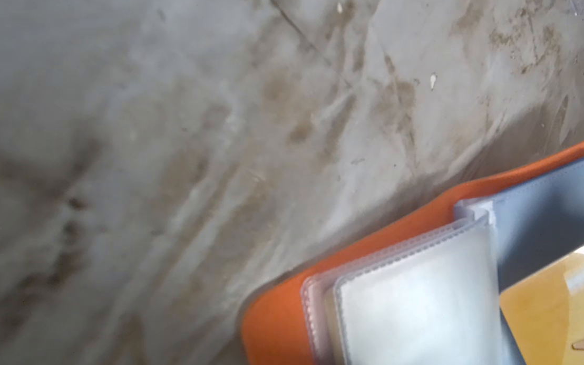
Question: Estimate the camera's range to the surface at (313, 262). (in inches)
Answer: 3.4 inches

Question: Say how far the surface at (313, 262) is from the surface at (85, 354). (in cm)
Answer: 4.6 centimetres

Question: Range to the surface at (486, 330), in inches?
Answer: 3.8 inches

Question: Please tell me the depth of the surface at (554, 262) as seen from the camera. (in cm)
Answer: 10.1 centimetres

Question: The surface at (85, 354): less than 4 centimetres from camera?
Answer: no

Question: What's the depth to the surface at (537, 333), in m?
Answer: 0.107 metres

